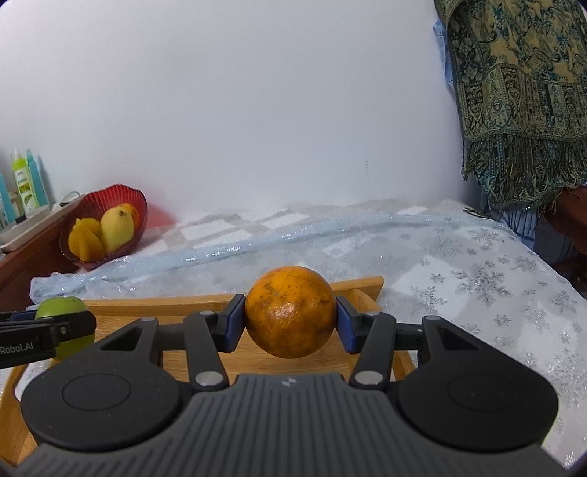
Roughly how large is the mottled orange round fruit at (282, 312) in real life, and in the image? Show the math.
Physical span ≈ 4.3 cm
Endpoints: (245, 312), (335, 312)
Span in the image = 335 − 245 = 90 px
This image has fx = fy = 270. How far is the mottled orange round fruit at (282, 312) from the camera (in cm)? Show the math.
Depth = focal length × physical span / span in the image = 270 × 4.3 / 90 = 12.9 cm
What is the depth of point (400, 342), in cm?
8.7
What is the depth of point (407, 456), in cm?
3.2
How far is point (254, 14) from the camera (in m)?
0.421
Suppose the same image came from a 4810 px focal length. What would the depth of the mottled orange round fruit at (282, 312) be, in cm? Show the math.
Depth = focal length × physical span / span in the image = 4810 × 4.3 / 90 = 229.8 cm
